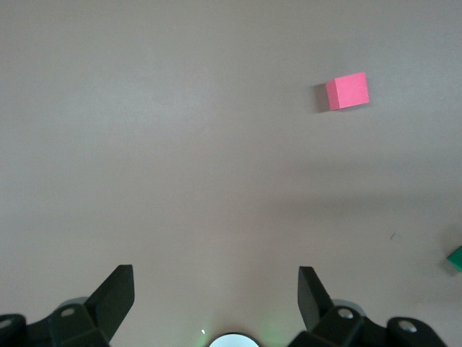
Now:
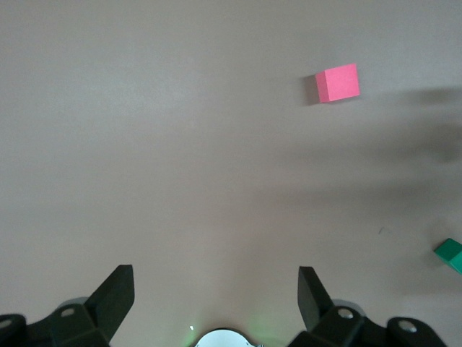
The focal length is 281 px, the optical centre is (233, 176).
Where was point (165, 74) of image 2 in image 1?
[182, 83]
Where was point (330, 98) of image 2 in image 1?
[341, 106]
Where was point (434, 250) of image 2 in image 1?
[447, 257]
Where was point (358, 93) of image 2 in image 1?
[368, 101]
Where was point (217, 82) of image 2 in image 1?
[231, 90]
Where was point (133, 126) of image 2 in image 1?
[150, 132]
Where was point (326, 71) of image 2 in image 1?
[336, 79]
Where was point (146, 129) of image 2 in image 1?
[162, 135]
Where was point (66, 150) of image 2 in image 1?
[86, 155]
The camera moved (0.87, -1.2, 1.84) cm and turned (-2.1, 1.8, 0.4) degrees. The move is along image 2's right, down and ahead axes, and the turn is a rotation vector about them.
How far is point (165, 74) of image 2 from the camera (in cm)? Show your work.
In image 1: (182, 83)
Lens distortion: small
Without the rotation = (182, 83) rotated by (2.1, -1.8, -0.4) degrees = (171, 71)
Disparity in x = 171 − 165 = 6 px, too small to triangulate
Depth ≈ 58.0 cm
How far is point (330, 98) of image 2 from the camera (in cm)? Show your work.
In image 1: (341, 106)
Lens distortion: small
Without the rotation = (341, 106) rotated by (2.1, -1.8, -0.4) degrees = (331, 95)
Disparity in y = 95 − 98 = -3 px, too small to triangulate
Depth ≈ 53.3 cm
